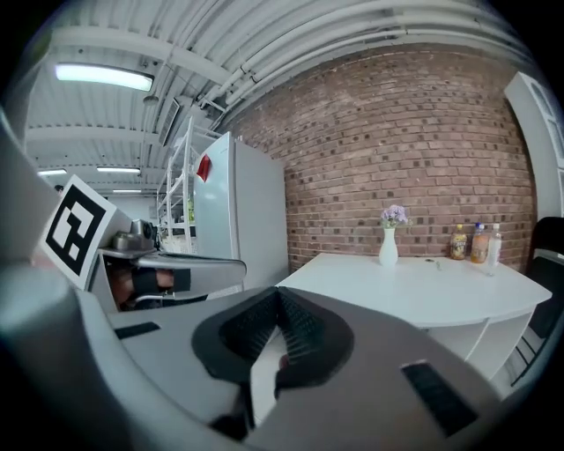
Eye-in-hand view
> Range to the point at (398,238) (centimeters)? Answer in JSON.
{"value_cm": 67.9}
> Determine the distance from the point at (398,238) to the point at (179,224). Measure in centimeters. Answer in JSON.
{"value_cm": 173.7}
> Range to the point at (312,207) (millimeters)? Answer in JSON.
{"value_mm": 1023}
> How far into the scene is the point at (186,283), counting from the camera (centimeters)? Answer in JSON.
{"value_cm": 9.3}
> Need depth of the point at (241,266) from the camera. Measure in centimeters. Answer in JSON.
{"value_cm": 13.8}
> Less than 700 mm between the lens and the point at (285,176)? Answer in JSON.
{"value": false}
